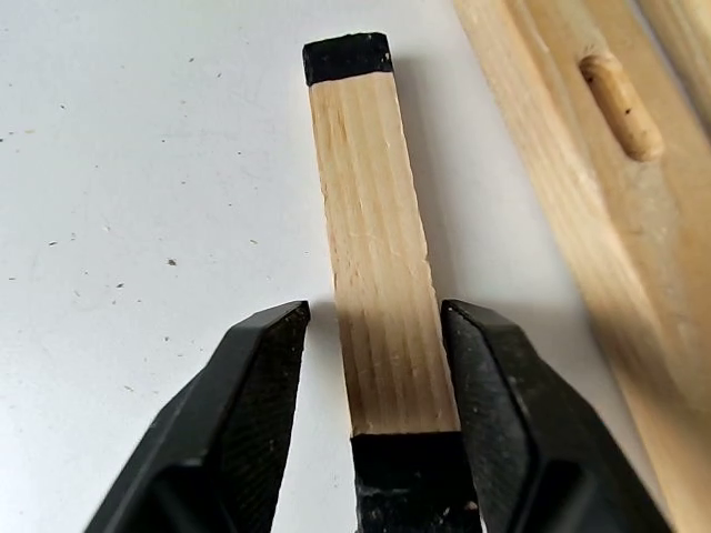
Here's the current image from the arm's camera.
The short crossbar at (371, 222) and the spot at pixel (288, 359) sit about 5cm from each other.
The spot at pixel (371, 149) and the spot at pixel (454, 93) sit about 5cm from each other.
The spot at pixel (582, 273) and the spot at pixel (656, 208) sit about 2cm from each other.
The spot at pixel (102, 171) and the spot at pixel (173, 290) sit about 5cm from each other.
